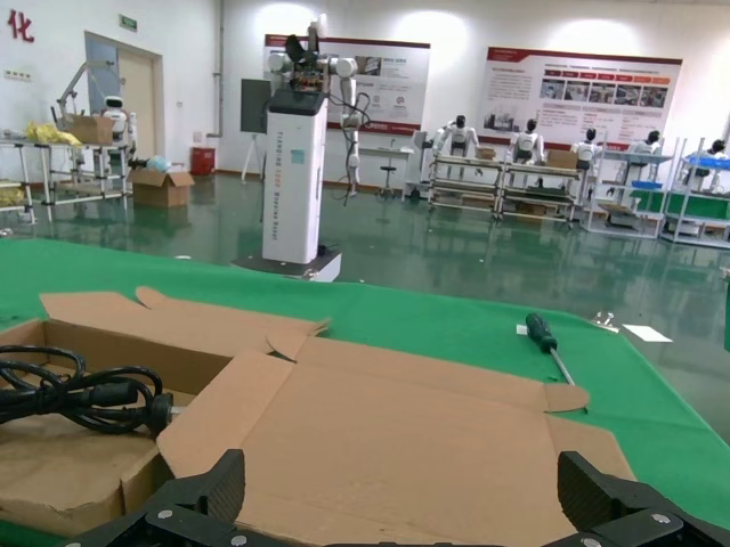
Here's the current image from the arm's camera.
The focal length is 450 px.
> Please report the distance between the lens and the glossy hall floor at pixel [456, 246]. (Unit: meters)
Roughly 4.328 m.
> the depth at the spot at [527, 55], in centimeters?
That's 579.5 cm.
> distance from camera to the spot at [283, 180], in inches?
About 98.6 in from the camera.
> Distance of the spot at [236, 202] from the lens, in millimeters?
Looks like 5380 mm.
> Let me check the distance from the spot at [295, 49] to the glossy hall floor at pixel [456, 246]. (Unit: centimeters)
Looks like 243.6 cm.
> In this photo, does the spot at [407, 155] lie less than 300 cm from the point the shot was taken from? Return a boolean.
false
